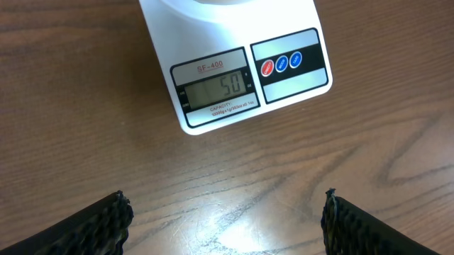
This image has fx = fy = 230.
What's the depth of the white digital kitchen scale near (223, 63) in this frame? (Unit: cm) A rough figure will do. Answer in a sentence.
Its depth is about 20cm.
